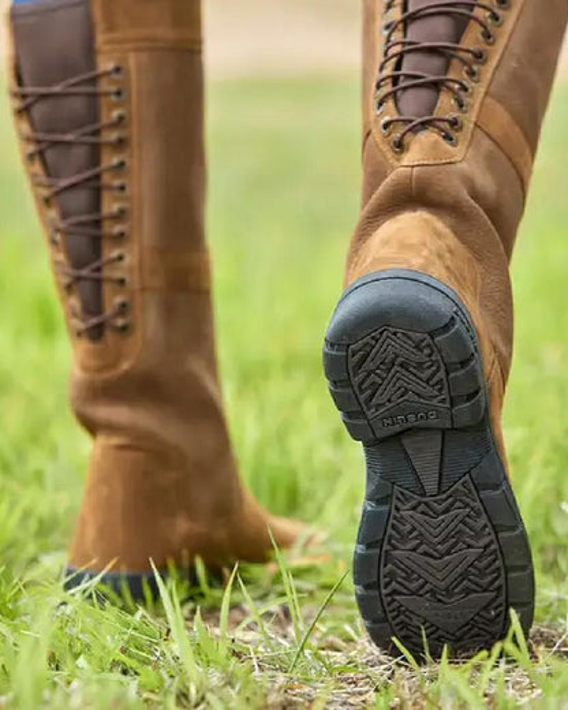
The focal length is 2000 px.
Measure how far the black rubber sole near (425, 469) and the spot at (73, 311) are from each other. Use cm. Tell me briefly.
=> Around 42 cm.
For this image, determine the depth of the black rubber sole near (425, 469). Use cm. Tell me briefly.
=> The camera is 129 cm from the black rubber sole near (425, 469).
Which is the more faraway one, the spot at (398, 600) or the spot at (133, 332)? Tell me briefly.
=> The spot at (133, 332) is the farther one.
What's the depth to the spot at (73, 311)? Use cm. Tell me briefly.
=> I'd say 160 cm.
I want to know how far the spot at (398, 600) is from the spot at (133, 332). Use cm. Tell me briefly.
=> Best guess: 37 cm.
Distance of the spot at (174, 475) from the lens? Use cm. Tell me briefly.
=> About 160 cm from the camera.
